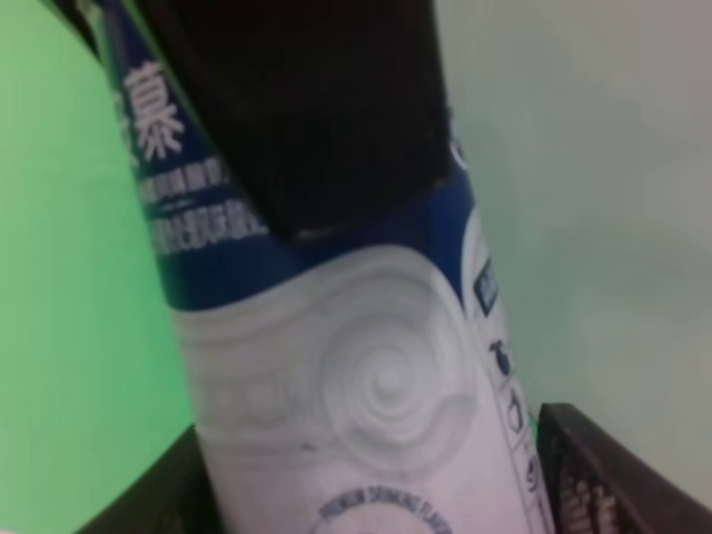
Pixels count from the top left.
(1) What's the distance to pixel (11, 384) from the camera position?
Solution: 38.6 cm
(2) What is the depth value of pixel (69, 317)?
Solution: 42.6 cm
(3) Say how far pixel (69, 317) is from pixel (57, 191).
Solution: 10.6 cm
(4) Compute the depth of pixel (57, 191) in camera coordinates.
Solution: 48.2 cm
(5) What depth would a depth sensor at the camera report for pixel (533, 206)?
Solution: 47.9 cm
